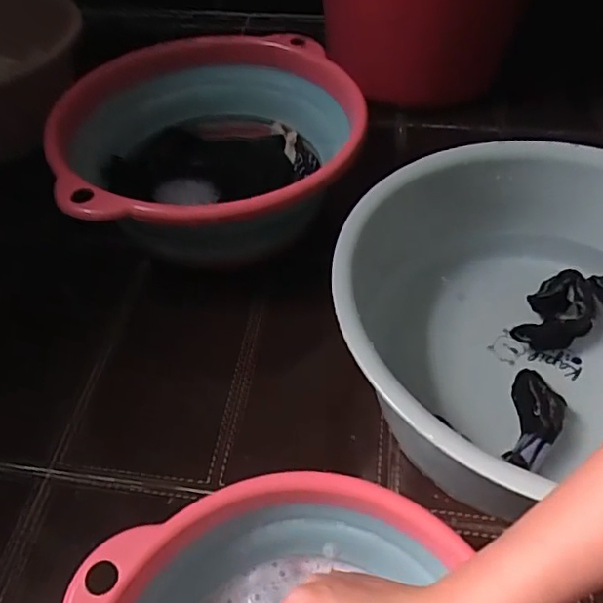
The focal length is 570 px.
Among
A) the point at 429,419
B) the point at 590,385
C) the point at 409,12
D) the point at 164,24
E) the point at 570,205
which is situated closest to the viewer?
the point at 429,419

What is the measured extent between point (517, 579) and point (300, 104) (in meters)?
0.634

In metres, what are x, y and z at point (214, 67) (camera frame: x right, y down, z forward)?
(-0.117, -0.313, 0.760)

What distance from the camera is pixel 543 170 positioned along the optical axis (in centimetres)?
57.9

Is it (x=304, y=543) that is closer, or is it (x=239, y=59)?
(x=304, y=543)

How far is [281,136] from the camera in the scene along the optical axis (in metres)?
0.761

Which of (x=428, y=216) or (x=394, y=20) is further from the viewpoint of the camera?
(x=394, y=20)

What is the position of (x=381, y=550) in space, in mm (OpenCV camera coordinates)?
(56, 177, 402)

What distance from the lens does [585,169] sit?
0.569 meters

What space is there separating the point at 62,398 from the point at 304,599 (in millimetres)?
573

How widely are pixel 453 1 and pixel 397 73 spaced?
0.783 ft

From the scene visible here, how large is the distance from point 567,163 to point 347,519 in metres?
0.413

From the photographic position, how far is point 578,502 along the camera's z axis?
281mm

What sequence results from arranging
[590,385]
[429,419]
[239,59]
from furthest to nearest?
[239,59] → [590,385] → [429,419]

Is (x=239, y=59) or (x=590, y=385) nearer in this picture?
(x=590, y=385)

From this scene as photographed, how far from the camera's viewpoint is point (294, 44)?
747mm

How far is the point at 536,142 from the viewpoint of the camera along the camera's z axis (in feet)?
1.899

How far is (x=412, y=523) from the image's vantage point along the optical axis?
383 mm

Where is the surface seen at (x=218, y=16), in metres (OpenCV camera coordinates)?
(-0.163, -0.557, 1.110)

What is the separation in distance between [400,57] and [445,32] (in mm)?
118

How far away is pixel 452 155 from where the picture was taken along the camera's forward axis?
0.571 m

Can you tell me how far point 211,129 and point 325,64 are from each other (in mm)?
185

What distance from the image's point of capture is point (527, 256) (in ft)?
2.021
